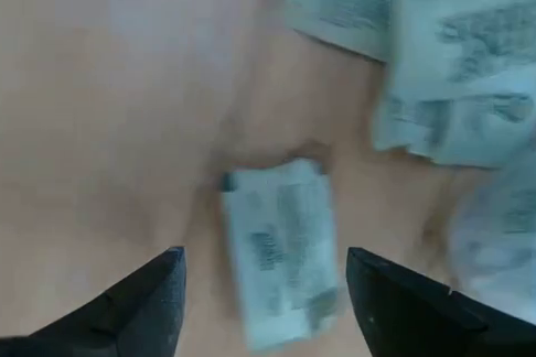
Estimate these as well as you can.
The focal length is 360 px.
Please say distance from gripper finger tip until the pale green packet at pixel (277,199). Use a full sentence. The gap from the gripper tips to the pale green packet at pixel (277,199) is around 2.0 cm.
